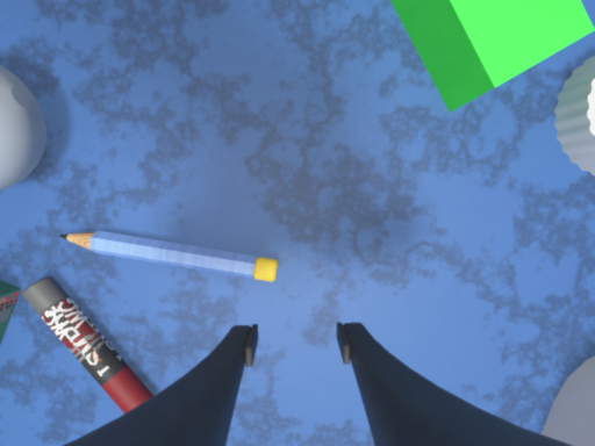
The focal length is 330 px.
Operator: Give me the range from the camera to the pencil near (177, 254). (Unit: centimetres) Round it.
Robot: approx. 15 cm
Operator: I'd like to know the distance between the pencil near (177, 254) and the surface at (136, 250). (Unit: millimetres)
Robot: approx. 18 mm
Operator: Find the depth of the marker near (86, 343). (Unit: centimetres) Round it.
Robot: approx. 15 cm
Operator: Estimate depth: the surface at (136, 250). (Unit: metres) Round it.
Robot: approx. 0.15 m
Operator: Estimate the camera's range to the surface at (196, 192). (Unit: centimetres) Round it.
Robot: approx. 16 cm
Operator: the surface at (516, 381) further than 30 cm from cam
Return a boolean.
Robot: false
